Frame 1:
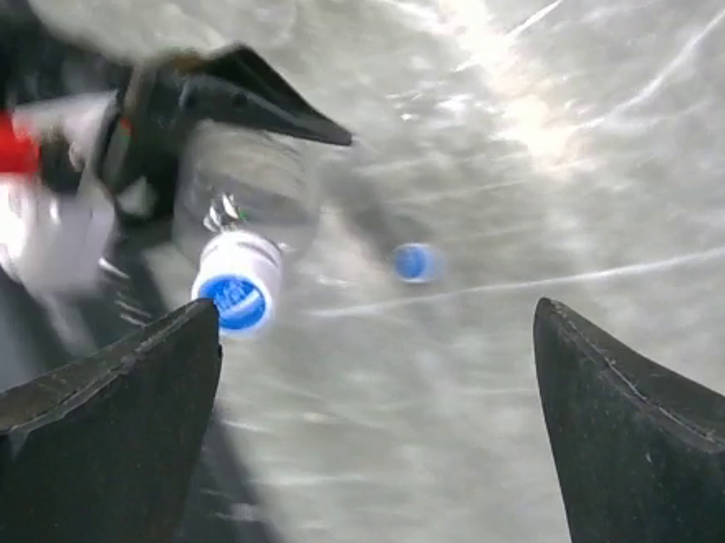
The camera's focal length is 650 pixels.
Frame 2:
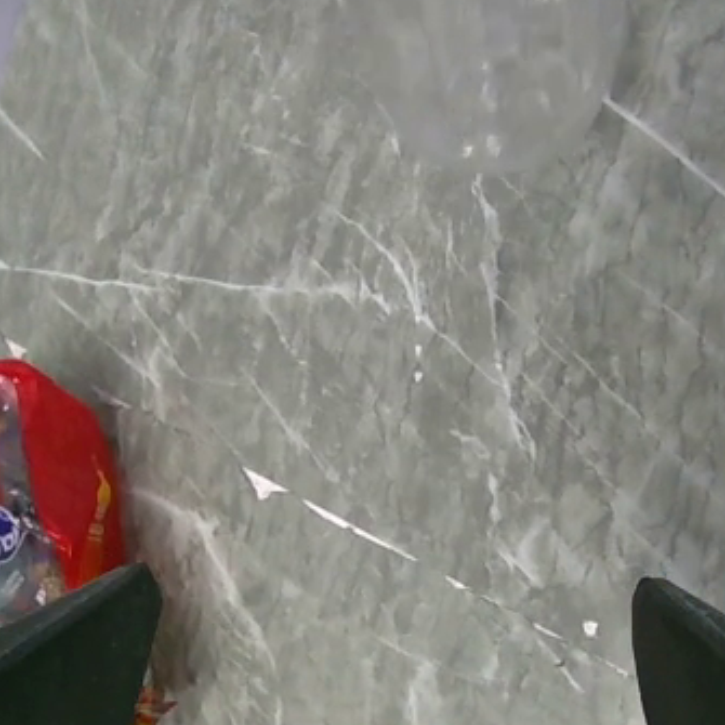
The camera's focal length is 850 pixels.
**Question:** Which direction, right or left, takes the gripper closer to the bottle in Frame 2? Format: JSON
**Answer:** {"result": "right"}

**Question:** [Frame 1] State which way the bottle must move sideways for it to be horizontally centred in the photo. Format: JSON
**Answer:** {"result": "right"}

